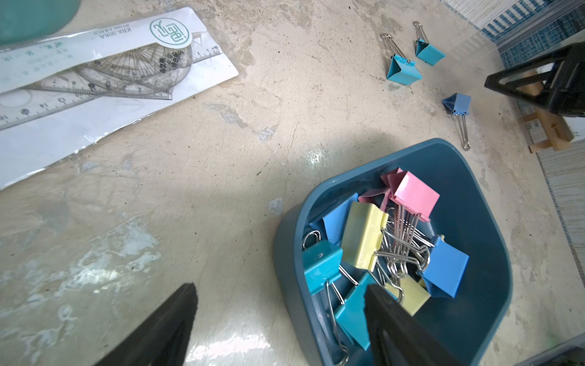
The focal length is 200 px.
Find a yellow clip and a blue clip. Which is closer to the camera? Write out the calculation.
Yellow clip: at (366, 217), depth ≈ 17.6 cm
Blue clip: at (441, 276), depth ≈ 20.4 cm
Depths: 17.6 < 20.4
Closer: yellow clip
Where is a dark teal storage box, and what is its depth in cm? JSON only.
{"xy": [462, 321], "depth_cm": 18.7}
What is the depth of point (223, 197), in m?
0.167
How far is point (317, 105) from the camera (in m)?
0.235
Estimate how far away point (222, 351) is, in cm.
14.1
